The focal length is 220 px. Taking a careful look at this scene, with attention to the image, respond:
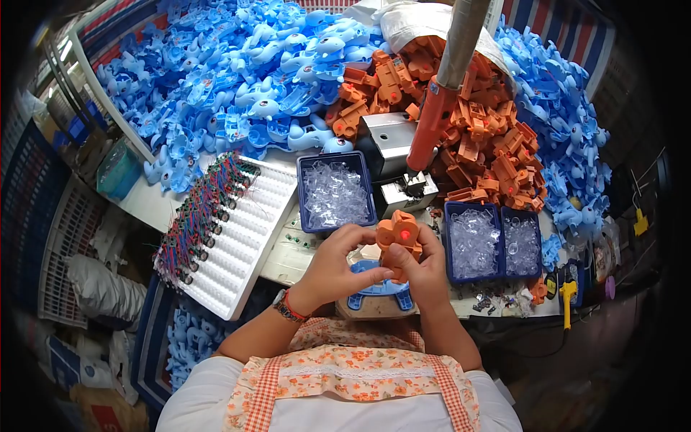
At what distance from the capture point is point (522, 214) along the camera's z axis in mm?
396

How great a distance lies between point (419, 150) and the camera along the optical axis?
11.58 inches

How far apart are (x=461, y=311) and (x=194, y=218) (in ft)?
1.984

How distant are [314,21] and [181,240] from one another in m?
0.648

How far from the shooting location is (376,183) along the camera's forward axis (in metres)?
0.424

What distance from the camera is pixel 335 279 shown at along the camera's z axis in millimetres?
259

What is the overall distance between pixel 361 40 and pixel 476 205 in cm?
46.5

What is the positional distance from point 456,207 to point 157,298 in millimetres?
1127

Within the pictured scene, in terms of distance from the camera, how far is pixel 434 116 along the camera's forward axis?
22.6 centimetres

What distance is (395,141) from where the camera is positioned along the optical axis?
0.391 metres

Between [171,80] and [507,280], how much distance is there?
131.1 centimetres

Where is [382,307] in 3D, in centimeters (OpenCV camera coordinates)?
(8.5, 17.4, 35.3)

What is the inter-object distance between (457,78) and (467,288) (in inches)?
16.19

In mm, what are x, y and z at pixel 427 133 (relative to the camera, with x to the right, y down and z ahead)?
(121, -97, 256)

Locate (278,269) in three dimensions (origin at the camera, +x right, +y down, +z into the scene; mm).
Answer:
(-112, 124, 427)

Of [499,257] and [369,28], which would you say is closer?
[499,257]

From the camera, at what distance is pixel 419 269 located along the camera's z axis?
0.239 meters

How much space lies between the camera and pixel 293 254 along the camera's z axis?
0.442m

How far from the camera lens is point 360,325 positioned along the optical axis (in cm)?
39.7
